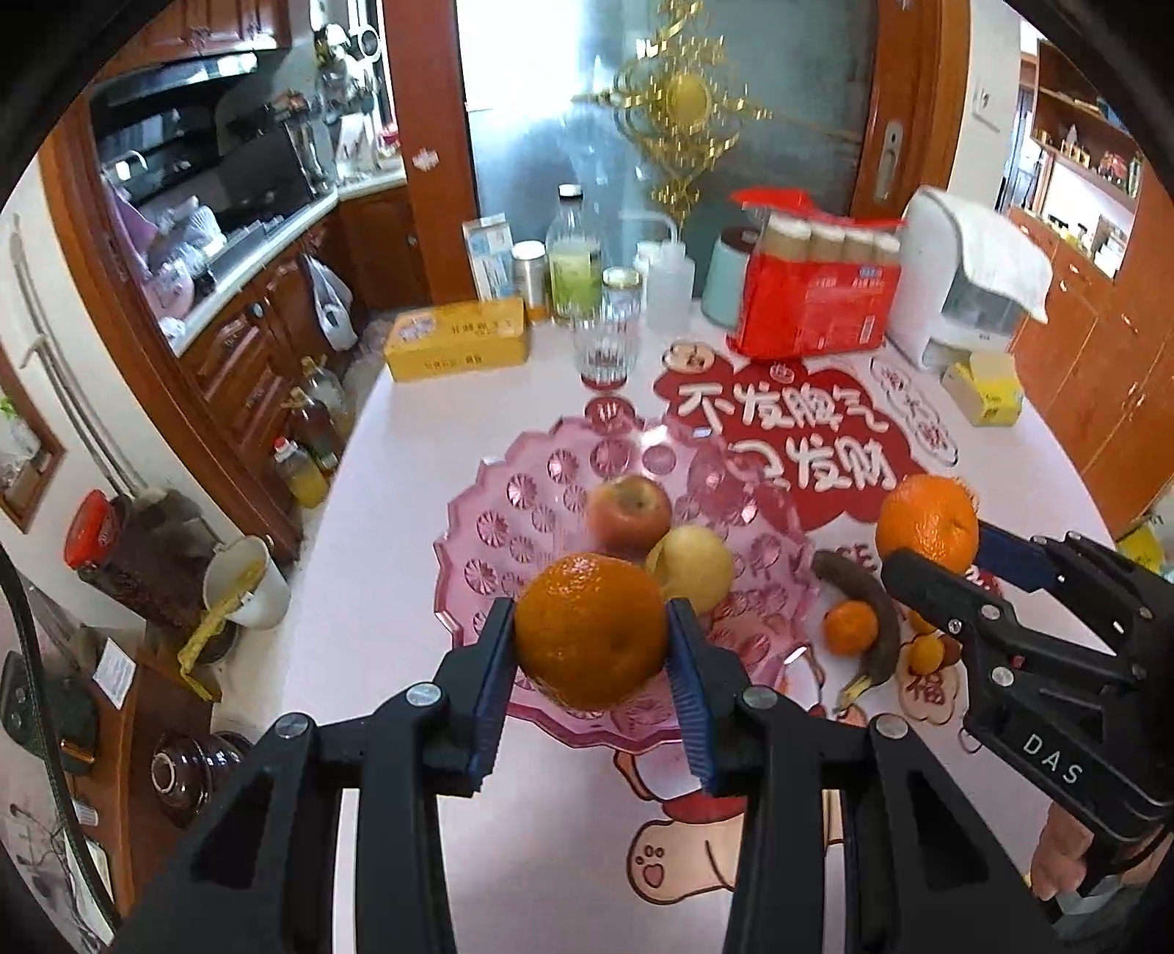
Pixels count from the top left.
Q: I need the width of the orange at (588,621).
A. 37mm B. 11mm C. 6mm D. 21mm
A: A
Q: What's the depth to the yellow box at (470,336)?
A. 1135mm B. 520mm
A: B
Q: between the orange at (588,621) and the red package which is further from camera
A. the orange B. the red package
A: B
